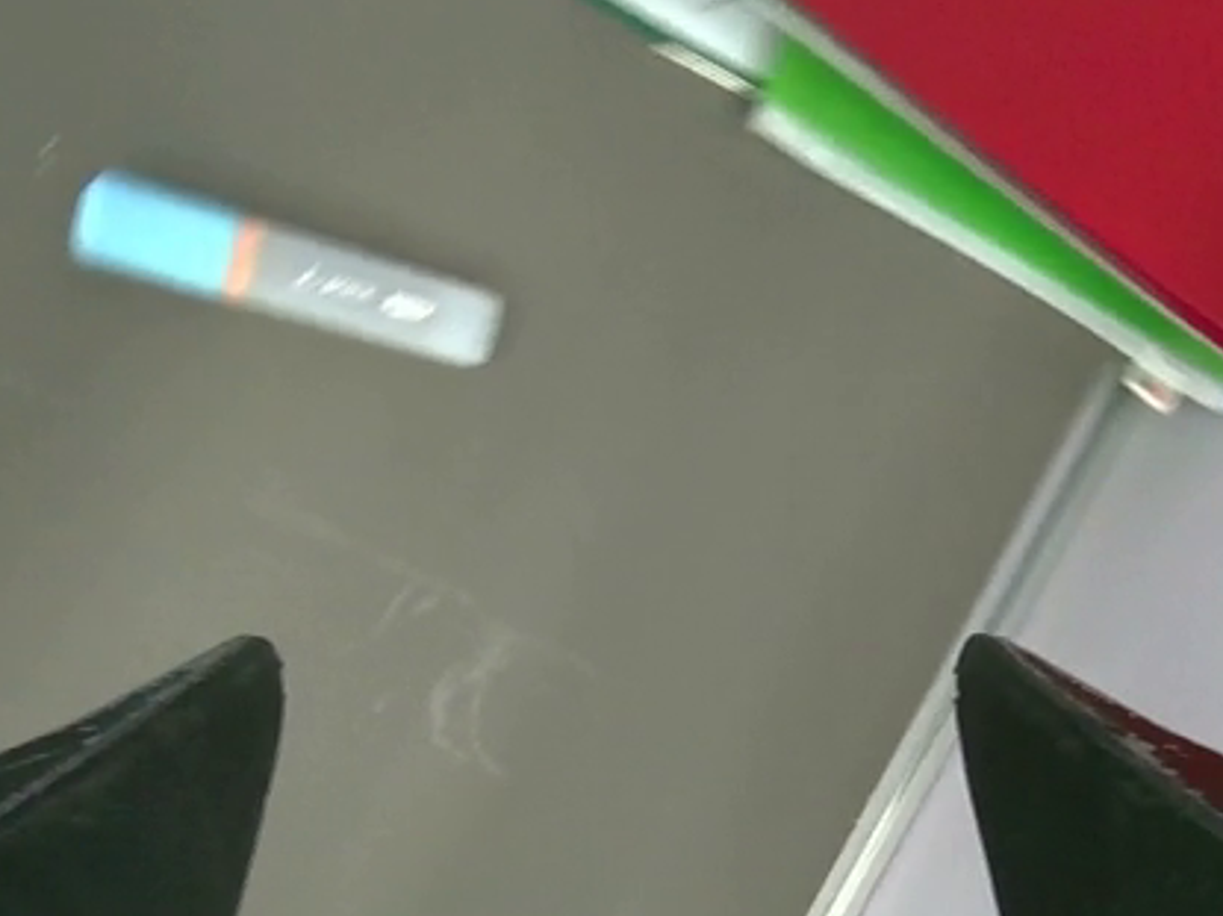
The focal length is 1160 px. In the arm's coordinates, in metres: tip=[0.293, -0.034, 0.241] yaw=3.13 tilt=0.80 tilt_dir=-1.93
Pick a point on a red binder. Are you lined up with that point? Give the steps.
Red binder: pixel (1180, 13)
Going straight down, the gripper lands at: (383, 485)
Offset right in the picture: about 0.233 m
Offset up in the picture: about 0.148 m
Picture right, in the arm's axes = (cos(yaw), sin(yaw)) = (cos(3.13), sin(3.13)) = (-1.000, 0.012)
Picture up, in the arm's axes = (-sin(yaw), cos(yaw)) = (-0.012, -1.000)
Move = offset right * picture right + offset up * picture up = 0.233 * (-1.000, 0.012) + 0.148 * (-0.012, -1.000) = (-0.235, -0.145) m
Goal = tip + move = (0.293, -0.034) + (-0.235, -0.145) = (0.058, -0.179) m
Length of the move = sqrt((-0.235)^2 + (-0.145)^2) = 0.276 m
Lined up (within 0.02 m)? 0.276 >= 0.02, so no
